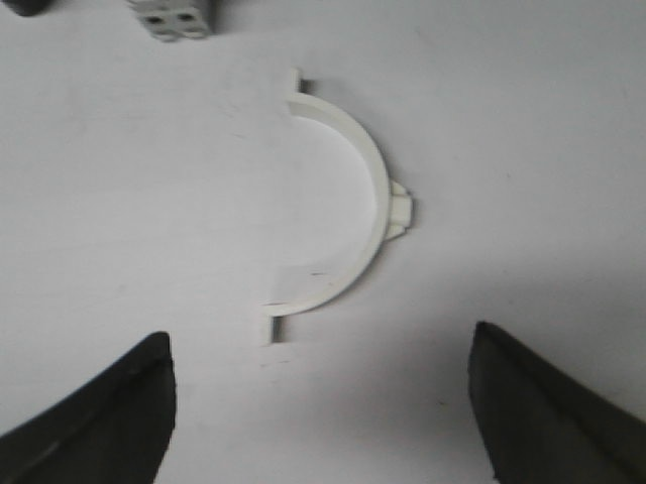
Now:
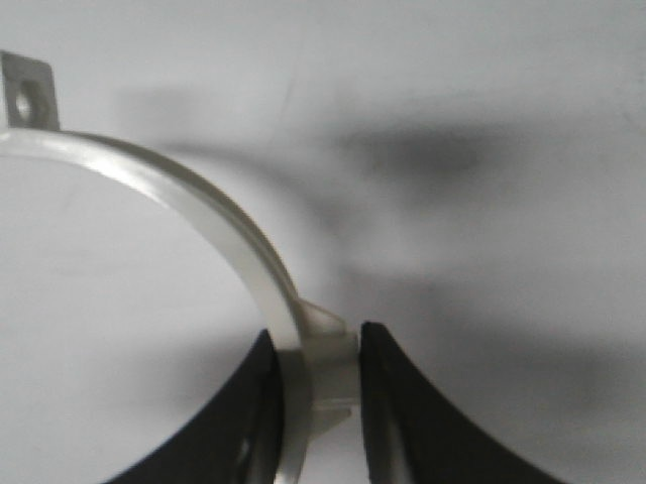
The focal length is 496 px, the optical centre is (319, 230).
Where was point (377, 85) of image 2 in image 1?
[87, 91]
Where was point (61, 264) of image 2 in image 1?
out of view
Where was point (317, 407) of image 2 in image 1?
moved
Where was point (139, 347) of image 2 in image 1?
out of view
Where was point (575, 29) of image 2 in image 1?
[192, 65]
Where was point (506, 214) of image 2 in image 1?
[151, 159]
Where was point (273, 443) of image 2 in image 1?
on the gripper
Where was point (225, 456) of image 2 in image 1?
on the gripper
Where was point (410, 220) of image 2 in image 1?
[99, 161]
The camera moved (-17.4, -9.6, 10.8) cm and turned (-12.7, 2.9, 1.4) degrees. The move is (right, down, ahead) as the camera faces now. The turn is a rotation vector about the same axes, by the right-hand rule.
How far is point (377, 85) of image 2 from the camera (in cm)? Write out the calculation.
Match in image 1: (87, 91)
Lens distortion: small
Without the rotation = (87, 91) rotated by (12.7, -2.9, -1.4) degrees = (26, -37)
Parallax in x = 26 − 377 = -351 px
Pixels from centre = 26 − 319 = -293 px
Depth = (focal length × move right − pixels from centre × move ahead) / parallax = (496 × (-17.4) − (-293) × 10.8) / (-351) = (-8630.4 − (-3164.4)) / (-351) = -5466 / (-351) = 15.6 cm
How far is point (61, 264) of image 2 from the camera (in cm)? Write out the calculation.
Match in image 1: out of view, so can't triangulate
Depth by eye ≈ 16.2 cm
